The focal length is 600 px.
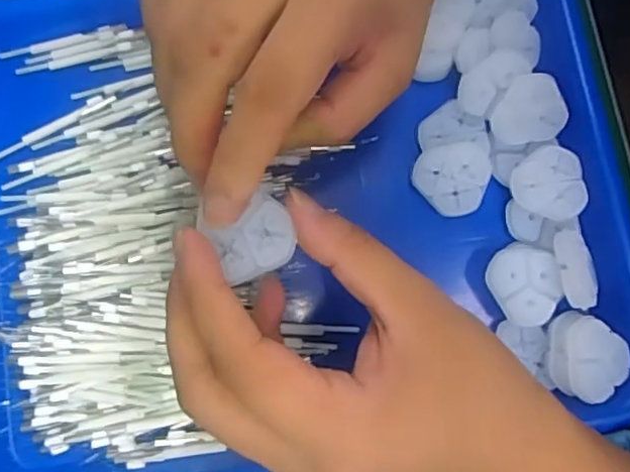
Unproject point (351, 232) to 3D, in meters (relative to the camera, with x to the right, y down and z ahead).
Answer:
(0.013, -0.002, 0.216)

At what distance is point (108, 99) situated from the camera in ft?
0.99

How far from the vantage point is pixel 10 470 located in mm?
282

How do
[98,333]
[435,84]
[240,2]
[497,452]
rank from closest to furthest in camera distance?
[240,2], [497,452], [98,333], [435,84]

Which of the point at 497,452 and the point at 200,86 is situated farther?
the point at 497,452

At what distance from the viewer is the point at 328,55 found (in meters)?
0.19

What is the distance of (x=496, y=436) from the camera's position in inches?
8.97

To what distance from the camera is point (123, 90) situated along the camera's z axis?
1.005 ft

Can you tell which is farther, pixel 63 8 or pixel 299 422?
pixel 63 8

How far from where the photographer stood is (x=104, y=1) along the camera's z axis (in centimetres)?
29.3

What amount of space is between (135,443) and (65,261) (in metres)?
0.09

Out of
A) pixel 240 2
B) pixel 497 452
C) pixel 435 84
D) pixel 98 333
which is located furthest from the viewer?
pixel 435 84

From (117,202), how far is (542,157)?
0.21m

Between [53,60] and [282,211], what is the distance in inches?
6.87

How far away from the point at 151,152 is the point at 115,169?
0.067 feet

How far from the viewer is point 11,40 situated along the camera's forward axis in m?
0.29

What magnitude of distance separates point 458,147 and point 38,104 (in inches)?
8.75

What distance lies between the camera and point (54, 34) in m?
0.30

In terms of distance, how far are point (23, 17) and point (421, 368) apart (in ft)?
0.83

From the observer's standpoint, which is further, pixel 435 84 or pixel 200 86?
pixel 435 84

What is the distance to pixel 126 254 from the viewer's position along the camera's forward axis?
28.7 cm

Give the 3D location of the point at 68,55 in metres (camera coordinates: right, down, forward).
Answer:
(-0.132, -0.096, 0.302)

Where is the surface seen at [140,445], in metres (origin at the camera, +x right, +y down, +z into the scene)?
(-0.084, 0.099, 0.294)
